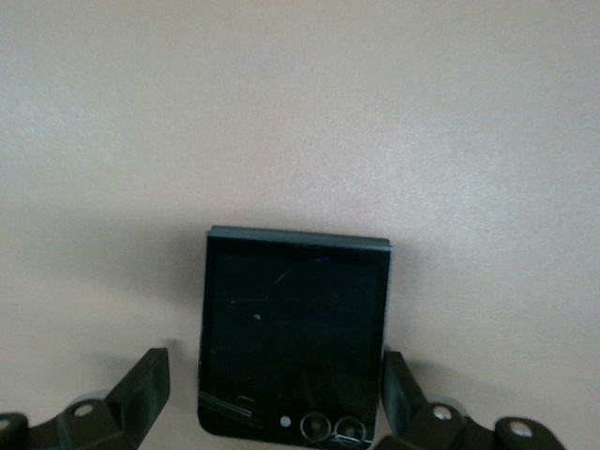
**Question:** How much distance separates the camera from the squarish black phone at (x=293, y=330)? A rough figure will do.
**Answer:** 14 centimeters.

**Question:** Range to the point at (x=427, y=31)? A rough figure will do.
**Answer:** 15 centimeters.

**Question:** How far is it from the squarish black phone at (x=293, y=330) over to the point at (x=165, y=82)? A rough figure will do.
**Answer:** 12 centimeters.

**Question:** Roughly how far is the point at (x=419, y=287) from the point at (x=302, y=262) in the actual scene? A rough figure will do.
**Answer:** 5 centimeters.

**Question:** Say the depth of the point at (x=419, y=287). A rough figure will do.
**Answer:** 15 centimeters.

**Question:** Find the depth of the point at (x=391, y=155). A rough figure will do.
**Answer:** 15 centimeters.

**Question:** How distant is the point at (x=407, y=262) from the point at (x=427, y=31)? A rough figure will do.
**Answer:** 10 centimeters.

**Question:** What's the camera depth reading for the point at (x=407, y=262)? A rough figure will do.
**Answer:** 15 centimeters.

